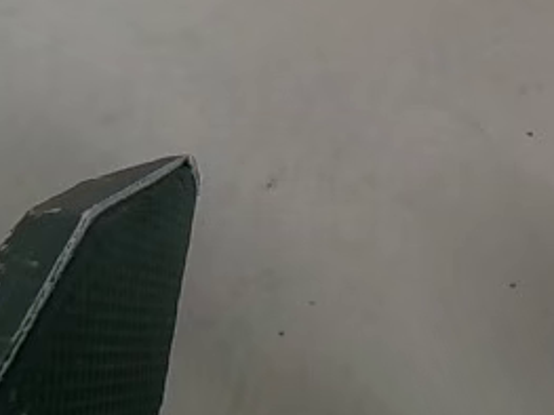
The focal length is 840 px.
Distance of pixel [525, 236] from the lens? Answer: 0.136m
what is distance of pixel [142, 184] to the camera Answer: 0.090m
I'd like the distance from the camera to pixel [519, 60]. Answer: 0.156m
need distance pixel [274, 196] to pixel [129, 41] Answer: 0.042m
